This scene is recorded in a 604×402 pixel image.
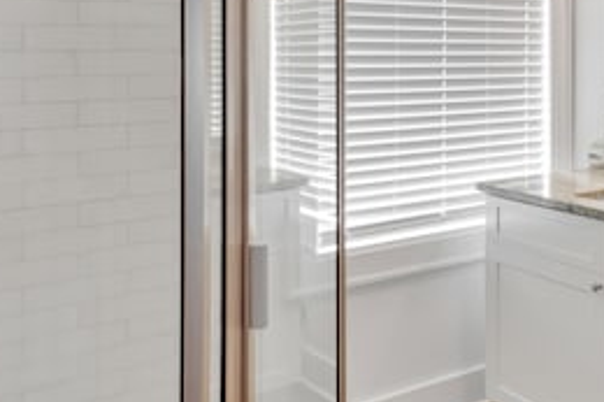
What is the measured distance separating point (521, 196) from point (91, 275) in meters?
1.43

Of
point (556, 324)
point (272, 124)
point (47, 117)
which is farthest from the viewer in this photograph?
point (556, 324)

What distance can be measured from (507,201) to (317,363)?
3.67 ft

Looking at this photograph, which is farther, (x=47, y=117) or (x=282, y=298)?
(x=47, y=117)

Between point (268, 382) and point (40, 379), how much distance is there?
0.89 m

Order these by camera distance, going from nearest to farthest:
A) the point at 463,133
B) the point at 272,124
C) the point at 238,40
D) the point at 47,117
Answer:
the point at 238,40 < the point at 272,124 < the point at 47,117 < the point at 463,133

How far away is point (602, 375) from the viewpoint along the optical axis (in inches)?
91.5

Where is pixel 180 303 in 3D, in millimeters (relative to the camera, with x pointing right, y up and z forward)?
(-191, -158, 1213)

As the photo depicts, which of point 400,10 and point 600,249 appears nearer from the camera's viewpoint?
point 600,249

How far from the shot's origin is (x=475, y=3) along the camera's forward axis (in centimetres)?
287

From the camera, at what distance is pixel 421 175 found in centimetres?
288

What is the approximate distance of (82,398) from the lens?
7.04ft

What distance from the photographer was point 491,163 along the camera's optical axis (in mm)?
3037

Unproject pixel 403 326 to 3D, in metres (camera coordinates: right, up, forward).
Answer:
(0.39, -0.47, 2.89)

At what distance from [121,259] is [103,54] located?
0.57 m

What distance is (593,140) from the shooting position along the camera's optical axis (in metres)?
3.05

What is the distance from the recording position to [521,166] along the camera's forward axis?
3.13 metres

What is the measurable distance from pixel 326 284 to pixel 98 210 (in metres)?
0.67

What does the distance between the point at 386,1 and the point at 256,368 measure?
1.69 m

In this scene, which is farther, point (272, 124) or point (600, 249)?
point (600, 249)

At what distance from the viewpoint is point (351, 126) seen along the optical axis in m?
2.69

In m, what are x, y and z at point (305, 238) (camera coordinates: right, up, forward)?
(0.01, -0.08, 1.75)

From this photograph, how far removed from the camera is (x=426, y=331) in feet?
9.64
